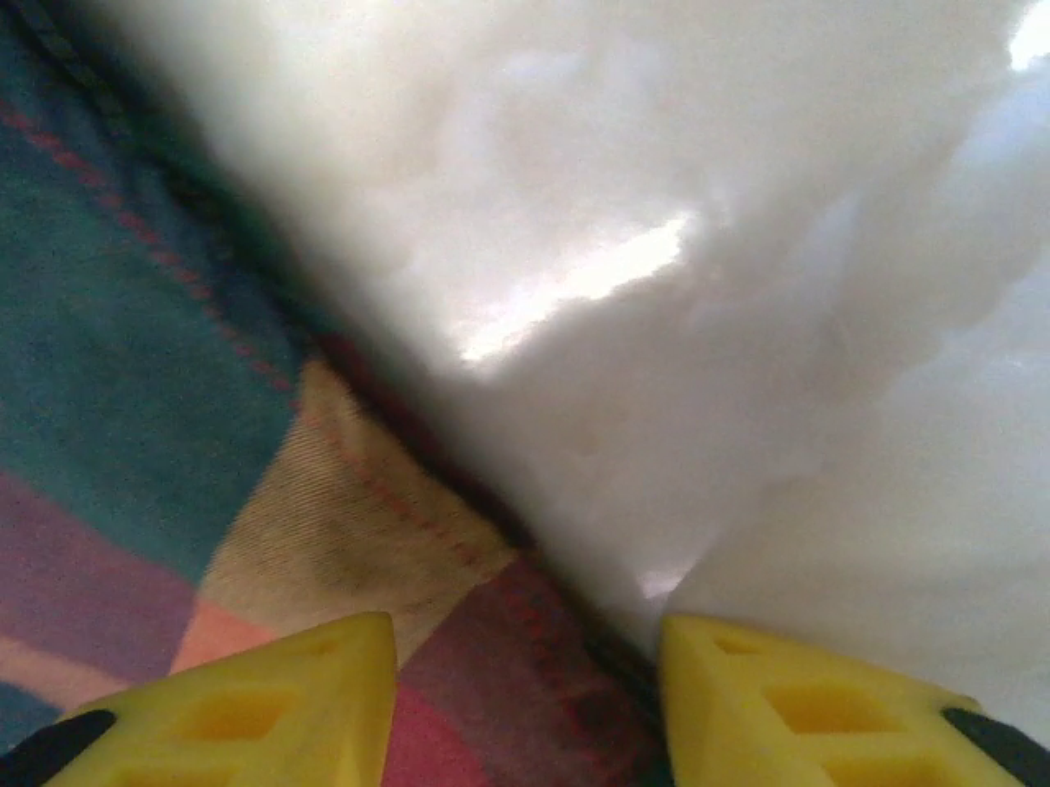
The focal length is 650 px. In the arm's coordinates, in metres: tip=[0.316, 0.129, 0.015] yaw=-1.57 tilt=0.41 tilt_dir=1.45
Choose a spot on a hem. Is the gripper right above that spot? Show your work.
Hem: pixel (442, 502)
Going straight down, the gripper lands at: (539, 626)
Error right in the picture: about -0.016 m
Error up in the picture: about 0.017 m
Picture right, in the arm's axes = (cos(yaw), sin(yaw)) = (cos(-1.57), sin(-1.57)) = (0.001, -1.000)
Picture up, in the arm's axes = (-sin(yaw), cos(yaw)) = (1.000, 0.001)
Move = error right * picture right + error up * picture up = -0.016 * (0.001, -1.000) + 0.017 * (1.000, 0.001) = (0.017, 0.016) m
Goal = tip + move = (0.316, 0.129) + (0.017, 0.016) = (0.333, 0.145) m
Length of the move = sqrt(0.017^2 + 0.016^2) = 0.023 m
Lined up (within 0.02 m)? 0.023 >= 0.02, so no
